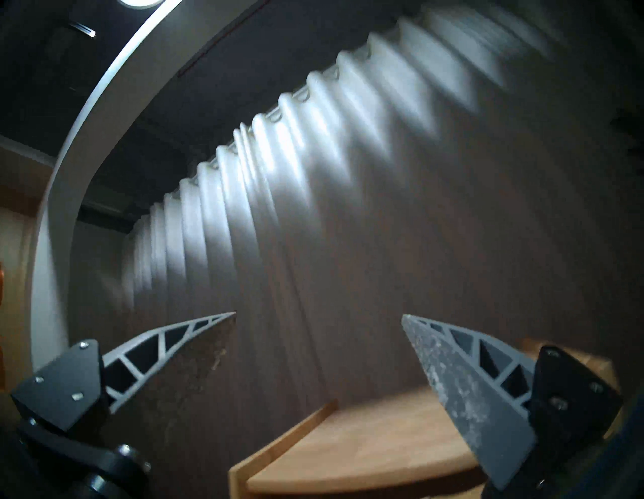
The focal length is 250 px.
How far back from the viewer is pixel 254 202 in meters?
1.434

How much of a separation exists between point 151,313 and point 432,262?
1.956m

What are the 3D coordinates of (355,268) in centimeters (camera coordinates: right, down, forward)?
(16.7, 9.5, 110.3)

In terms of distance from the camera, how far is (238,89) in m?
2.196

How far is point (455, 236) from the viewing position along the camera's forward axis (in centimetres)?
92.9

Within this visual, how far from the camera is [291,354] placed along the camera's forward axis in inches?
42.99

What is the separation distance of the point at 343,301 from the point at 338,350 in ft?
0.684

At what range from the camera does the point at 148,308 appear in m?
1.780

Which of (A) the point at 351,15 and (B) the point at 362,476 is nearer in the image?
(B) the point at 362,476

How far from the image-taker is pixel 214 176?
1.762 metres

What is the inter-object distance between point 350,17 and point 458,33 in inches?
40.72

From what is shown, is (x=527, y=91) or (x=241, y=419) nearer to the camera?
(x=527, y=91)

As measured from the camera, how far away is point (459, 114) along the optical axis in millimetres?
1034

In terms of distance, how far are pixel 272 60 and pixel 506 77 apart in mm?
1873

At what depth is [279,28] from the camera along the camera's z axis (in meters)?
1.750

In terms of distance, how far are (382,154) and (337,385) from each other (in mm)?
1087

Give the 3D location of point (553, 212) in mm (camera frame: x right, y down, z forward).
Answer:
(871, -129, 765)

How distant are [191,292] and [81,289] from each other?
124.3cm

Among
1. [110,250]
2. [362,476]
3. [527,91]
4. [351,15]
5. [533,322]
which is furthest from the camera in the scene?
[110,250]

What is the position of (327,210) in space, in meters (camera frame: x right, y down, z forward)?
(0.046, -0.189, 1.242)

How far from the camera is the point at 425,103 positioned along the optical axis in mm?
1126

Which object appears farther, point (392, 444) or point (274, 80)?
point (274, 80)

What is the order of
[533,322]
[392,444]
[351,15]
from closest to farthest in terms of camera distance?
[392,444] < [533,322] < [351,15]
